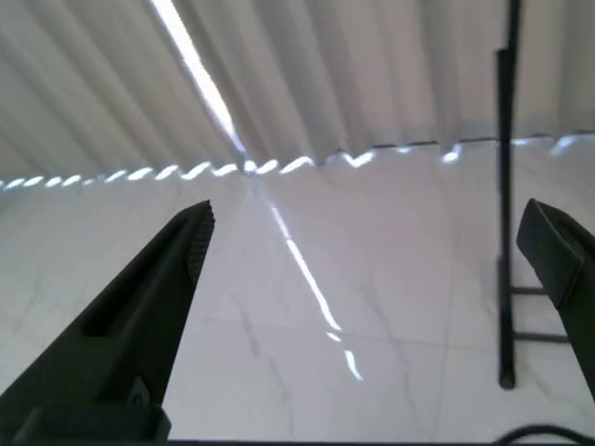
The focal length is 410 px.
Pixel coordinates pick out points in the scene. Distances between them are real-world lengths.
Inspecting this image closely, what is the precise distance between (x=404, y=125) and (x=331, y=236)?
54.8 centimetres

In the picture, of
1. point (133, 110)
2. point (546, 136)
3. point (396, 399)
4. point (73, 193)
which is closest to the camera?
point (396, 399)

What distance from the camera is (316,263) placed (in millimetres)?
1452

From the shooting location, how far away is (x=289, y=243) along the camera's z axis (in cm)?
156.1

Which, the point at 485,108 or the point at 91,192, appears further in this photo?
the point at 91,192

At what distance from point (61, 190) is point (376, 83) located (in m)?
1.931

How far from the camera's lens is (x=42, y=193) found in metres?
2.499

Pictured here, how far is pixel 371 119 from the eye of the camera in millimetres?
1628

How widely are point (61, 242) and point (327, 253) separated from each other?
143.1cm

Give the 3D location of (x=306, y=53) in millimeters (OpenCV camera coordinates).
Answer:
(37, -619, 1481)

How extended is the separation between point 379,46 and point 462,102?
38.0 cm

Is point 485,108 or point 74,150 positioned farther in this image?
point 74,150

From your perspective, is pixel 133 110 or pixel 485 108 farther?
pixel 133 110

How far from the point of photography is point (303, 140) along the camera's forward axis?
1.764 m

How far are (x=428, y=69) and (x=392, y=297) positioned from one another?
2.626 ft

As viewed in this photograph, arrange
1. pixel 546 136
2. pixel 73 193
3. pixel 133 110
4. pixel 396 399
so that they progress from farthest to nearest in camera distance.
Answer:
1. pixel 73 193
2. pixel 133 110
3. pixel 546 136
4. pixel 396 399

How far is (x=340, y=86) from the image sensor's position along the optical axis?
60.49 inches

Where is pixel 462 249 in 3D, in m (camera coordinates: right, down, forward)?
(0.536, 0.086, 1.265)

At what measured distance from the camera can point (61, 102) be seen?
2.006 meters

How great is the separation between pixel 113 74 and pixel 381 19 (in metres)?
1.146

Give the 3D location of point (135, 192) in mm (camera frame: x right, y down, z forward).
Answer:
(-823, -156, 2156)

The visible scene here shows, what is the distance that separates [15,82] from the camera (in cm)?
199.5

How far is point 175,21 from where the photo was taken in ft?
4.895
